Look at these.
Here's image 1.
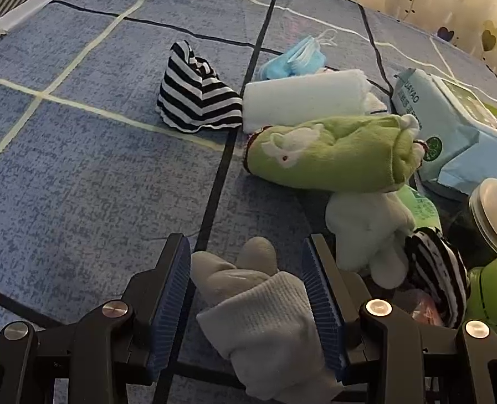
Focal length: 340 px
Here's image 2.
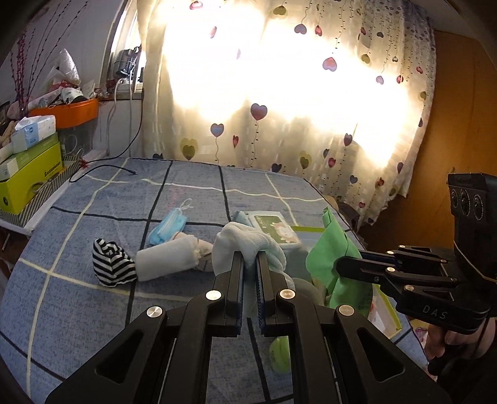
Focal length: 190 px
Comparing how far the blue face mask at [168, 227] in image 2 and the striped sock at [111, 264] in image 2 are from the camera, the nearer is the striped sock.
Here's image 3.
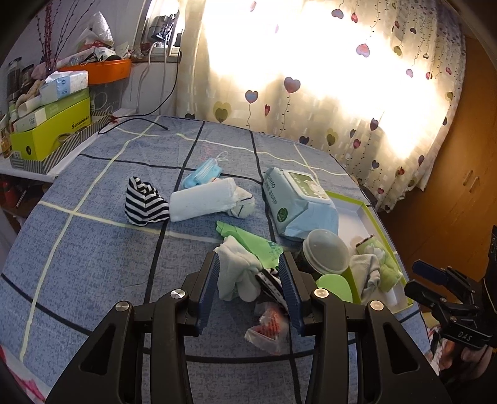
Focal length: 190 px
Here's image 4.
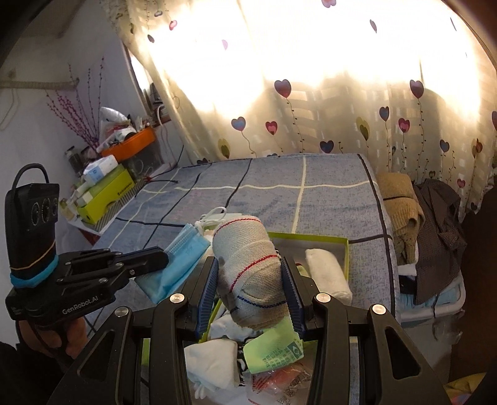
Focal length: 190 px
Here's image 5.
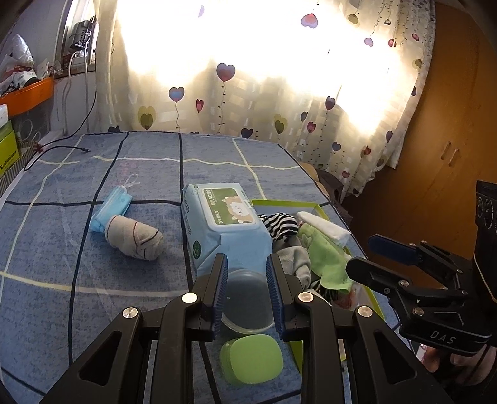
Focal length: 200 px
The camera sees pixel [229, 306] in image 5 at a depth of 16.9 cm.
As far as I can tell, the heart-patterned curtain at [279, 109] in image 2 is 63.7 cm from the camera.
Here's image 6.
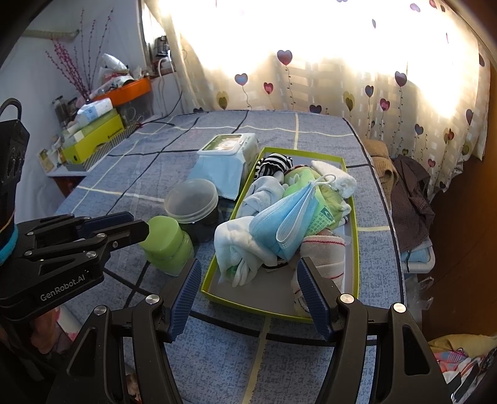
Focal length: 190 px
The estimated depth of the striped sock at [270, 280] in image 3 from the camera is 18.8 cm.
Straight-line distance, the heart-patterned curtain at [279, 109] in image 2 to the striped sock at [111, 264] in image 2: 69.3 cm.
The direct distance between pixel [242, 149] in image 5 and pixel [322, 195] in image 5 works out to 26.2 cm.
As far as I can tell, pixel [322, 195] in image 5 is 46.4 cm from the camera.
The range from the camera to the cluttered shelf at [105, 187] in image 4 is 62.3 cm.
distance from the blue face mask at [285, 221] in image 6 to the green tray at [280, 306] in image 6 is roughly 9.0 cm
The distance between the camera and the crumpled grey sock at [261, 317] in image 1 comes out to 14.7 cm.
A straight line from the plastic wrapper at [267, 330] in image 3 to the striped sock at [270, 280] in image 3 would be 5.3 cm long.
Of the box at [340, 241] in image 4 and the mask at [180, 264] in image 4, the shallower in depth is the mask.
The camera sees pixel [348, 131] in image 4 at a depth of 51.5 cm.
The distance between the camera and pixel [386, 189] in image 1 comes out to 16.6 cm.
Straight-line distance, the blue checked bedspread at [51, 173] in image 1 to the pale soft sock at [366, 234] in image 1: 20.3 cm.
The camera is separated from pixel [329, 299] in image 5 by 22.6 cm.
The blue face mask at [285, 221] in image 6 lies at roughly 18.3 cm from the camera.
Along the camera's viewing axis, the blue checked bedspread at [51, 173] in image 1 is 20.1 cm out.
